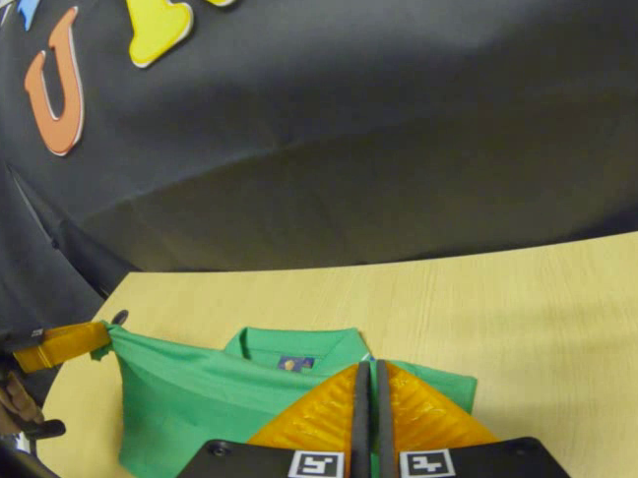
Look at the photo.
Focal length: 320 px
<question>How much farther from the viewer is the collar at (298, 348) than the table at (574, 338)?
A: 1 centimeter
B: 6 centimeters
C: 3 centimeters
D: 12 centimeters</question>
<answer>D</answer>
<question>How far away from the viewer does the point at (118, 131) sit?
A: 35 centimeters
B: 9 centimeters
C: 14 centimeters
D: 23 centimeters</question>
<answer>A</answer>
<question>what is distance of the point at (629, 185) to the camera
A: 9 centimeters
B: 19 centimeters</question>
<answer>B</answer>
